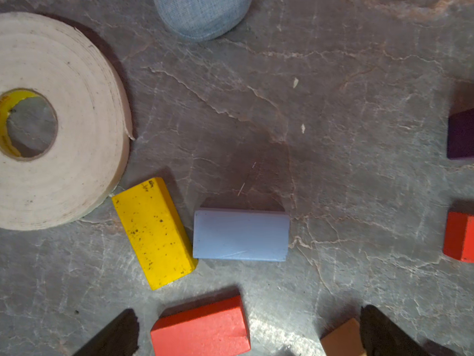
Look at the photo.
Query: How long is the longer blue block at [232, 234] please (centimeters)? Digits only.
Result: 6
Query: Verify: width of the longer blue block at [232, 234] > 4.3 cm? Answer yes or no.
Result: No
